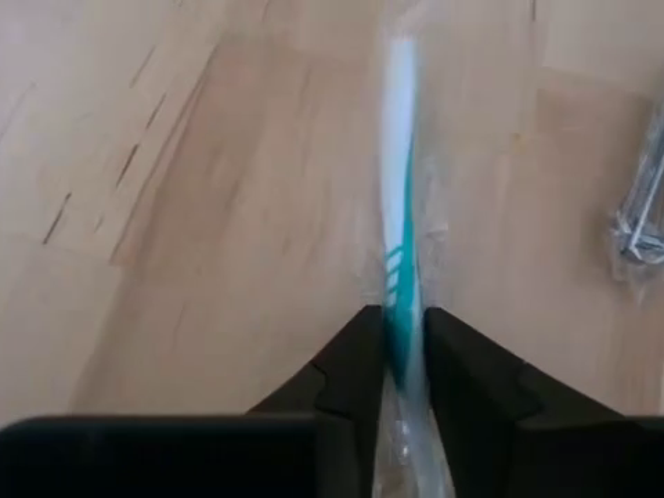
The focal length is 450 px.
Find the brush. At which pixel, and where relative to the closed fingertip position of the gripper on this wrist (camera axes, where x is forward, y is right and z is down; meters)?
(400,152), offset (0.014, 0.001, -0.046)

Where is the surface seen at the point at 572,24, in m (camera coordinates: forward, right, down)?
(0.134, 0.075, -0.070)

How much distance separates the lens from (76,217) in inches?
4.53

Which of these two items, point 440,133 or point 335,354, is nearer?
point 335,354

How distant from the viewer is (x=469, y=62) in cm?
13.0

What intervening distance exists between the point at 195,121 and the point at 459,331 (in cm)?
8.7

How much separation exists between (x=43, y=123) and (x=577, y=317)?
0.148m

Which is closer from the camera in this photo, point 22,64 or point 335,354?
point 335,354

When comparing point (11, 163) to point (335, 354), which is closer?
point (335, 354)

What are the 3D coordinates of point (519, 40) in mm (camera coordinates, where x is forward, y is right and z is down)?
(132, 57, -63)

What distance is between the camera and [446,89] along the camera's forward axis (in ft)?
0.418

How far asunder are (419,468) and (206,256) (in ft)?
0.235

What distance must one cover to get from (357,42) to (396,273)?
69mm

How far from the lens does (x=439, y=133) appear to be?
12.4 centimetres

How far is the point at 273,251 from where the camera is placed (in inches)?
4.51

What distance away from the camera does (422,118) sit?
125 millimetres

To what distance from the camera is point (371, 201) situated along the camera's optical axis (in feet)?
0.389

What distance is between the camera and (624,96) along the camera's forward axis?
0.129 metres
